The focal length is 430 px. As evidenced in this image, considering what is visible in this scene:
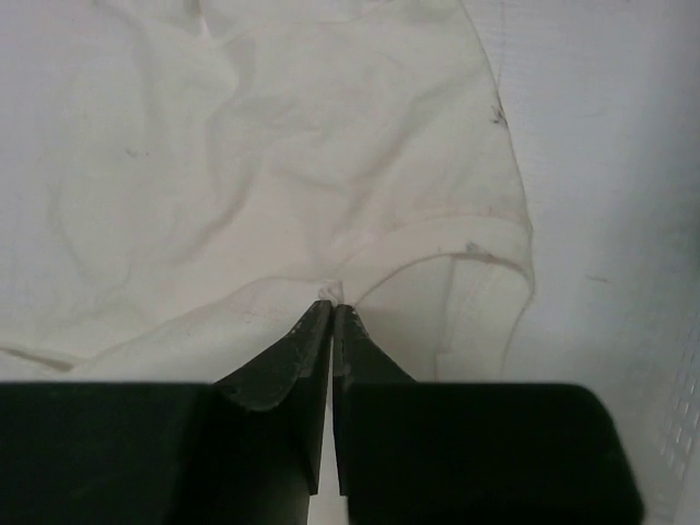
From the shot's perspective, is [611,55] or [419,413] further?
[611,55]

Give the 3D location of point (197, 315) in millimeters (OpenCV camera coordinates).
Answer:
(-97, 29, 271)

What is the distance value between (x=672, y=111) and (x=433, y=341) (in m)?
0.173

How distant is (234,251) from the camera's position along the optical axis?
266 millimetres

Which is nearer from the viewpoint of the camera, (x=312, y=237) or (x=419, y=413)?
(x=419, y=413)

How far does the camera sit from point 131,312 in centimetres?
28.0

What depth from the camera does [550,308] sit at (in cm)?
23.0

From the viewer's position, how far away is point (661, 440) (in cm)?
21.7

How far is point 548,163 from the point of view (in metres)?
0.231

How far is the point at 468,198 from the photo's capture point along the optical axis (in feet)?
0.778

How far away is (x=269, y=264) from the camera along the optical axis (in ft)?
0.856

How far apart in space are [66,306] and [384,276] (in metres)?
0.219

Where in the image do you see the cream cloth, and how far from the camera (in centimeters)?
(273, 131), 26.2 centimeters

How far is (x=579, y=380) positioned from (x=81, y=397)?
245 mm

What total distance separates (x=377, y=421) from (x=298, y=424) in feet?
0.177

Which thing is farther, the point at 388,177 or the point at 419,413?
the point at 388,177

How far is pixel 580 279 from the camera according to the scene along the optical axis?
0.746 feet

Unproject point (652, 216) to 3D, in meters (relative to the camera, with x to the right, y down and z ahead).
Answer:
(0.157, -0.028, 0.221)
